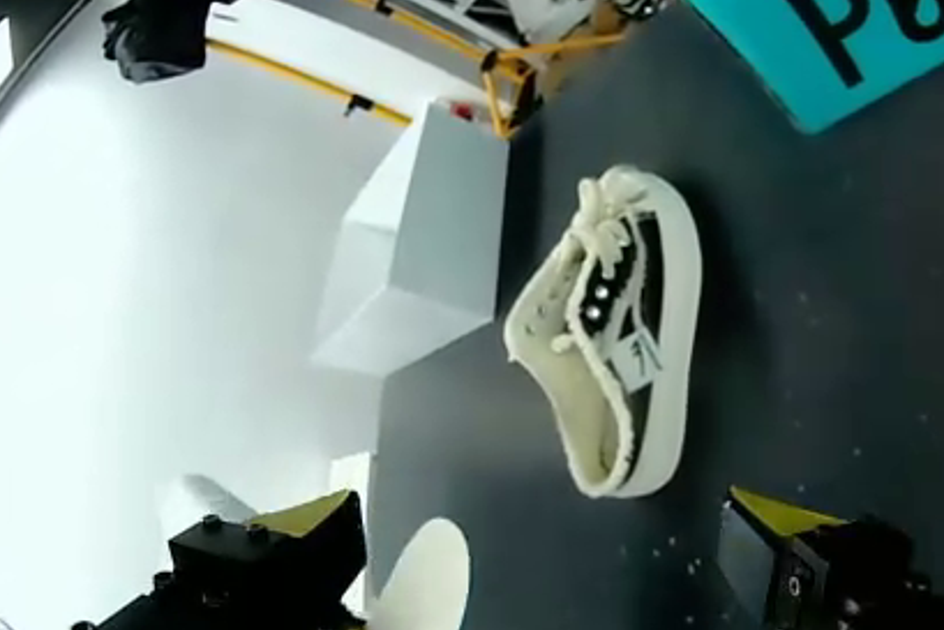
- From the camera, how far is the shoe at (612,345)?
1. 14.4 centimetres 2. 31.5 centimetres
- 2. 31.5 centimetres
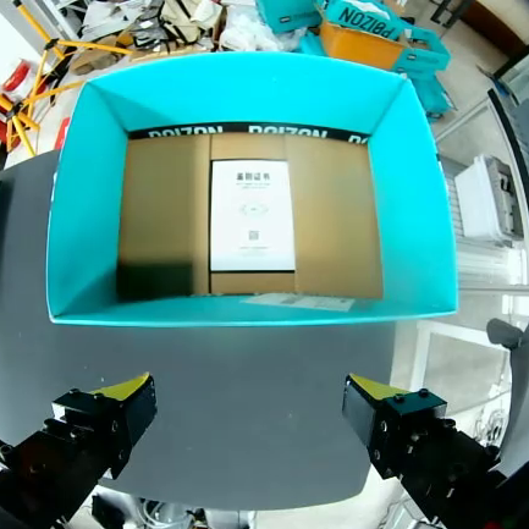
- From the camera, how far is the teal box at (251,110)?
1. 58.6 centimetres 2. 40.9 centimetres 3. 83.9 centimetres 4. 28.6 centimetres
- 4. 28.6 centimetres
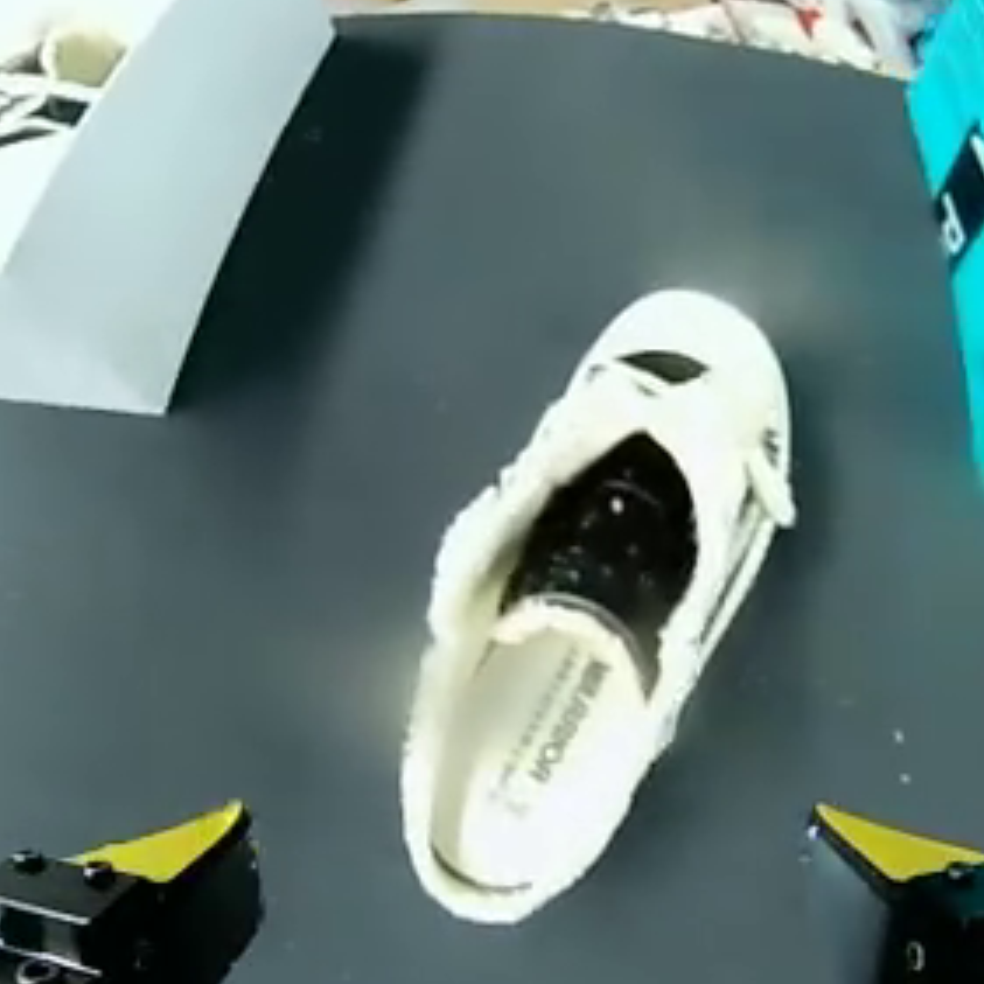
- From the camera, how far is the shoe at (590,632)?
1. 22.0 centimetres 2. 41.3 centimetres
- 1. 22.0 centimetres
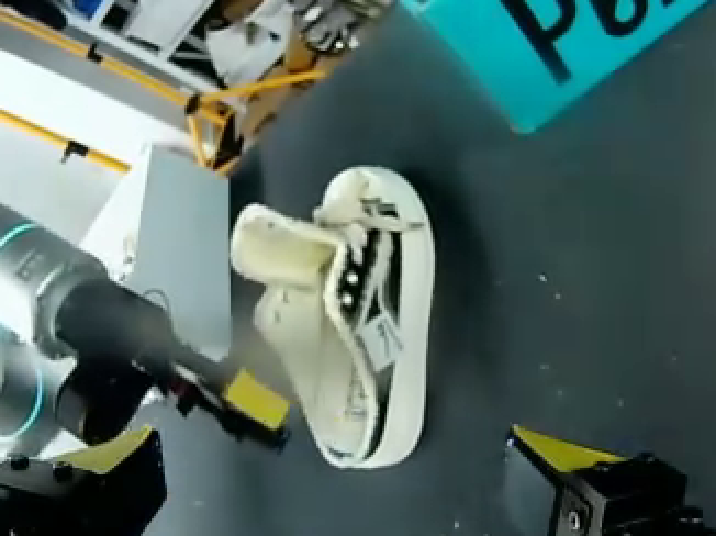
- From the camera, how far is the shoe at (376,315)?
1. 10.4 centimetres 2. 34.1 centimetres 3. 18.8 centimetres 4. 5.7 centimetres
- 2. 34.1 centimetres
